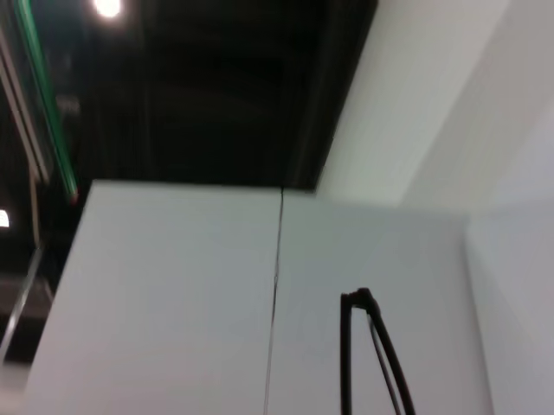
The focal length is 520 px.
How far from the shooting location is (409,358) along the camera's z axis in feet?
3.027

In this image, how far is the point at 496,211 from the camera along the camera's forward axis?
969 mm

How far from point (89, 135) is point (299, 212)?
8.695 feet

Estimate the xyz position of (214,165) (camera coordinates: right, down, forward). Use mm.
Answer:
(-443, -280, 3378)

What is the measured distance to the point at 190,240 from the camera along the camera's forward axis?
100.1 centimetres

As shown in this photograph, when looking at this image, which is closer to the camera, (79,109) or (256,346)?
(256,346)

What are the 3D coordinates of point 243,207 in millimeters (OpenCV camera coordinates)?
(-79, -2, 1056)

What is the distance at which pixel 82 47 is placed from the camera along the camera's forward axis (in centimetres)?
288.3

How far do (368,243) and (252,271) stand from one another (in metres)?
0.238

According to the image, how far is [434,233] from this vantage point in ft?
3.479

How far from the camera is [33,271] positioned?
352.7cm

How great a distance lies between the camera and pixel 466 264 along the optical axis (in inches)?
40.64

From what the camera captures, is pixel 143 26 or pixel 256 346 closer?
pixel 256 346

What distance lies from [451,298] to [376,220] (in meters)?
0.207

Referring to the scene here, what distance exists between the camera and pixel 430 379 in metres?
0.909

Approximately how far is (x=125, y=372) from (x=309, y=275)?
1.183ft

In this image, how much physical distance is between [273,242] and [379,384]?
32.1cm

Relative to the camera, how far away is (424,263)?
1025 millimetres

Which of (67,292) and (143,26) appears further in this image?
(143,26)

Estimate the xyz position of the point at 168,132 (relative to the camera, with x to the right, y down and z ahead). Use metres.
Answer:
(-0.706, -0.470, 3.235)

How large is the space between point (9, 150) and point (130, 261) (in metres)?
2.622
